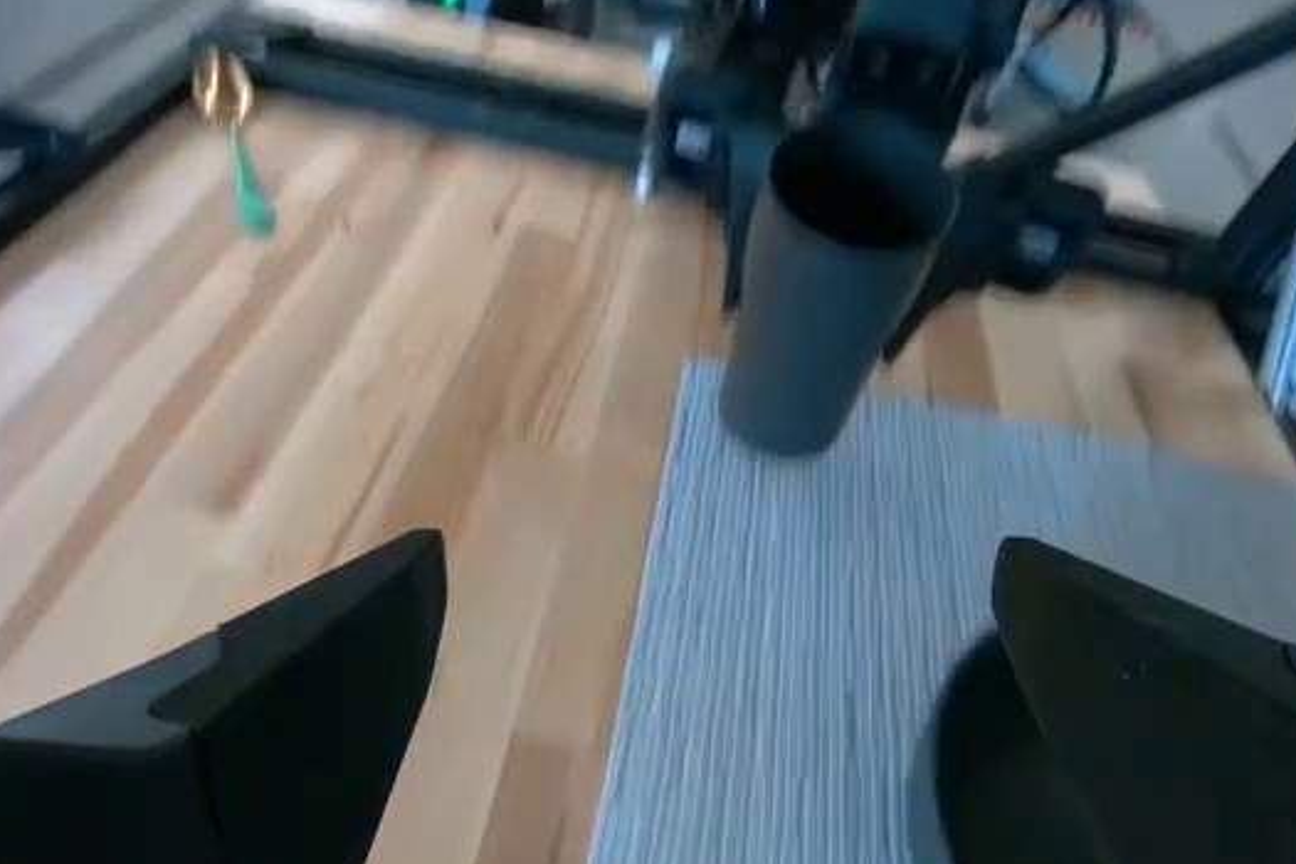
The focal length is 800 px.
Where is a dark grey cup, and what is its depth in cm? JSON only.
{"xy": [852, 208], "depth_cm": 35.3}
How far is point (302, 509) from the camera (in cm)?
34.2
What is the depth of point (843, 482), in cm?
39.9
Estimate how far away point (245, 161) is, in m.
0.50
